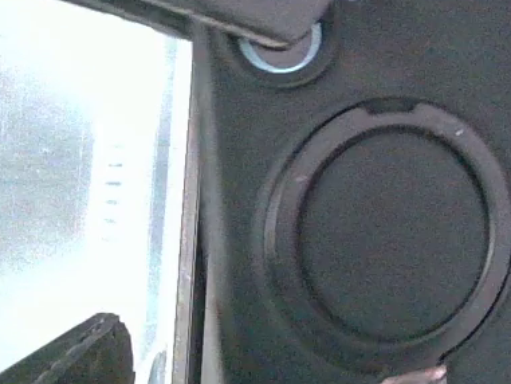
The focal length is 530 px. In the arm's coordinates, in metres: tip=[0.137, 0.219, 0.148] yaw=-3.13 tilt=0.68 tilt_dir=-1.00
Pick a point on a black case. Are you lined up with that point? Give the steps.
Black case: at (373, 216)
Where the gripper would land if lowered vertically: (343, 335)
Error right in the picture ≈ 0.005 m
Error up in the picture ≈ 0.024 m
Picture right, in the arm's axes = (cos(yaw), sin(yaw)) = (cos(-3.13), sin(-3.13)) = (-1.000, -0.012)
Picture up, in the arm's axes = (-sin(yaw), cos(yaw)) = (0.012, -1.000)
Move = error right × picture right + error up × picture up = 0.005 × (-1.000, -0.012) + 0.024 × (0.012, -1.000) = (-0.005, -0.024) m
New position = tip + move = (0.137, 0.219) + (-0.005, -0.024) = (0.132, 0.195) m
Distance to move = √((-0.005)² + (-0.024)²) = 0.025 m
Lined up (within 0.02 m)? 0.025 ≥ 0.02, so no
